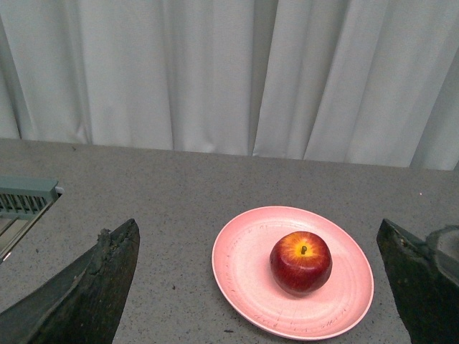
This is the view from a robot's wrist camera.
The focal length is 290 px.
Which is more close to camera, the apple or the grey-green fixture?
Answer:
the apple
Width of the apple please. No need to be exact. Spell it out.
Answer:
three inches
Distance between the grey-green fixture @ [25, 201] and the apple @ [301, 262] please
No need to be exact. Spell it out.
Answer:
twenty-two inches
